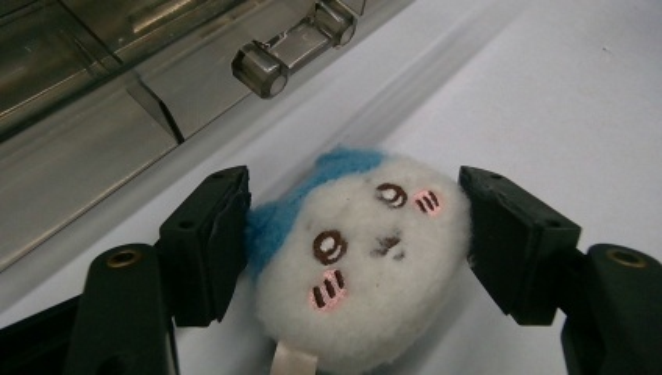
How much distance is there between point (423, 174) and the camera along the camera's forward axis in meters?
0.084

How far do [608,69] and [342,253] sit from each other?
17.1cm

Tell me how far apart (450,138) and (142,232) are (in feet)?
0.385

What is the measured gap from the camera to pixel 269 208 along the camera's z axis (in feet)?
0.287

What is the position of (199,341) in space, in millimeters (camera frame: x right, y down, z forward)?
(-39, 45, 99)

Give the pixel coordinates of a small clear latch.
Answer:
[292,49]

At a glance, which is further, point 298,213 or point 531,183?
point 531,183

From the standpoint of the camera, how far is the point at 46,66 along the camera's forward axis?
0.131 m

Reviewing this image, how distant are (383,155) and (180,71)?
97 mm

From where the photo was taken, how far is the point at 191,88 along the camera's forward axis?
134mm

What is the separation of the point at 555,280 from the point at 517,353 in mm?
49

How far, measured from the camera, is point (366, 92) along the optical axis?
14.1 cm

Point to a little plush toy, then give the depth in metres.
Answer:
(363, 250), 0.075 metres

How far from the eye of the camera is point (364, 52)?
0.494 feet

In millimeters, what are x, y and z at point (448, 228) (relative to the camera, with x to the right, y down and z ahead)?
(28, 10, 80)

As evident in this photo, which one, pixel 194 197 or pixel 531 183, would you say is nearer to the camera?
pixel 194 197

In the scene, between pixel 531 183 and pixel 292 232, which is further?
pixel 531 183

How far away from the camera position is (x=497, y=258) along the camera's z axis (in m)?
0.079

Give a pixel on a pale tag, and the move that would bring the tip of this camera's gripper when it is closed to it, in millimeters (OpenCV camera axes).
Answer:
(295,360), offset (-17, 29, -42)

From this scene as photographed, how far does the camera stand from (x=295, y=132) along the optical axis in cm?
13.0
